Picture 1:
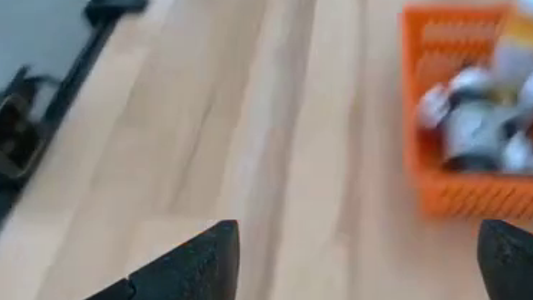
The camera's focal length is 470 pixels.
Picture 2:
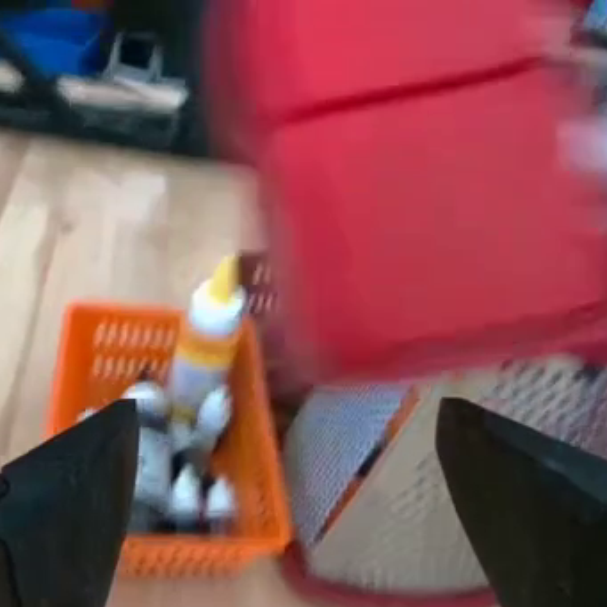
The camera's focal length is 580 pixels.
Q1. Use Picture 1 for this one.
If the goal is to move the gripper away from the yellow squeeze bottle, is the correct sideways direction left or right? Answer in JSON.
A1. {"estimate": "left"}

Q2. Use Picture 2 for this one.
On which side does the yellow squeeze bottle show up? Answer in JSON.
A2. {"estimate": "left"}

